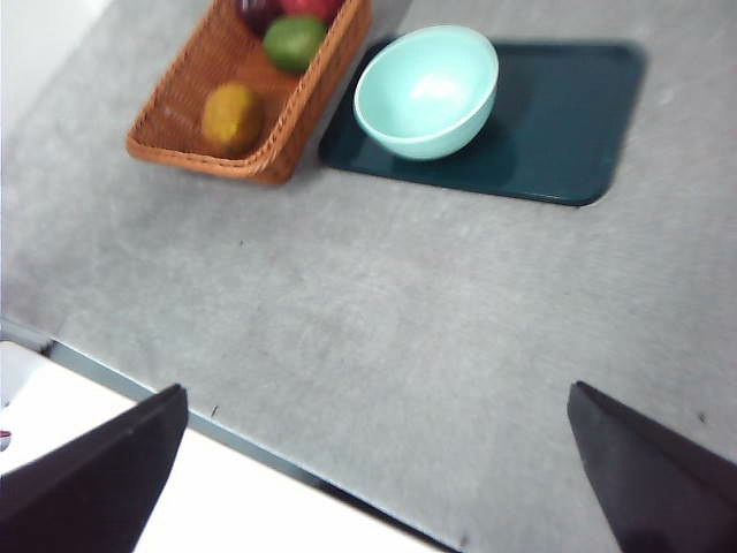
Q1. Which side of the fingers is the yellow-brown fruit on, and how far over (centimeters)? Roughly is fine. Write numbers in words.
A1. Fourteen centimetres to the left.

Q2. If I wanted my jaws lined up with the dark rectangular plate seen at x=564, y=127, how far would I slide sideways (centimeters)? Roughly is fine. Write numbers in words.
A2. Fifteen centimetres to the right.

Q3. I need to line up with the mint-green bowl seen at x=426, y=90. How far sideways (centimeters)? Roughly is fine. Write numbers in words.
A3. Four centimetres to the right.

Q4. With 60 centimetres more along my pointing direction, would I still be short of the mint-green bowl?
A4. No.

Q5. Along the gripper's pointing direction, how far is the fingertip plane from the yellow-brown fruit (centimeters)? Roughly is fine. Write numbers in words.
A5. Forty-two centimetres.

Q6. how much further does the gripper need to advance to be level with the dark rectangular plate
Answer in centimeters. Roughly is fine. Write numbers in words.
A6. Thirty-four centimetres.

